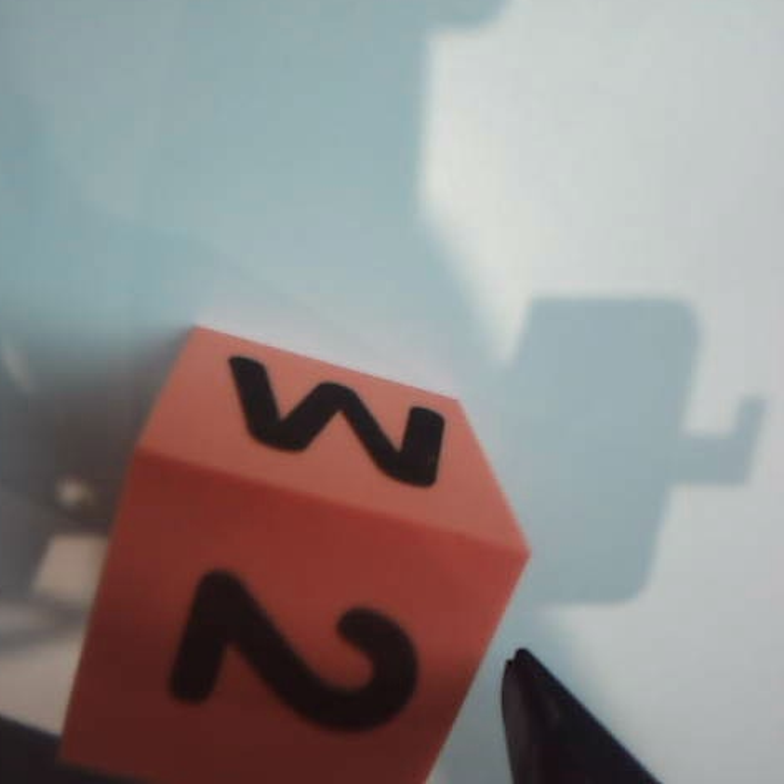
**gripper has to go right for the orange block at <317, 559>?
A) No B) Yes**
B

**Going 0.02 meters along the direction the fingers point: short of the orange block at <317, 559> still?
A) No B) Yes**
A

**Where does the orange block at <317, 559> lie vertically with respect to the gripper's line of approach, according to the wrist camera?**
Up: 0.011 meters

